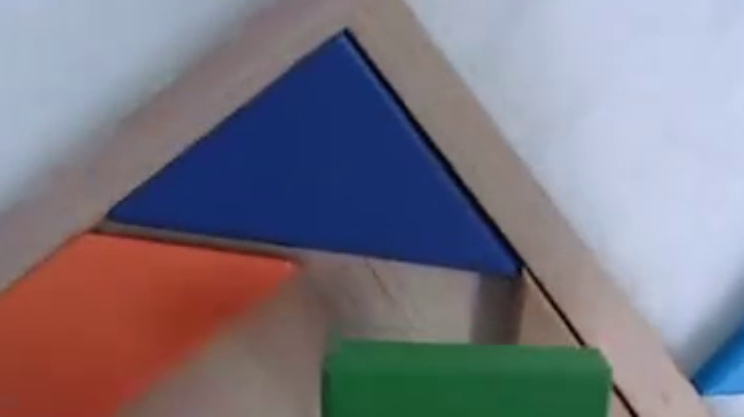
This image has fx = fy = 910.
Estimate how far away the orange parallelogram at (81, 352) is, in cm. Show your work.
Real size: about 2.6 cm
Opposite edges: (24, 276), (123, 408)
Size in the image = sqrt((123 - 24)^2 + (408 - 276)^2) = 165 px
Distance = focal length * real size / size in the image = 910 * 2.6 / 165 = 14.3 cm
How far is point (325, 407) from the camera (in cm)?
11.6
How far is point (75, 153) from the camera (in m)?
0.157
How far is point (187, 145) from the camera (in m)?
0.146
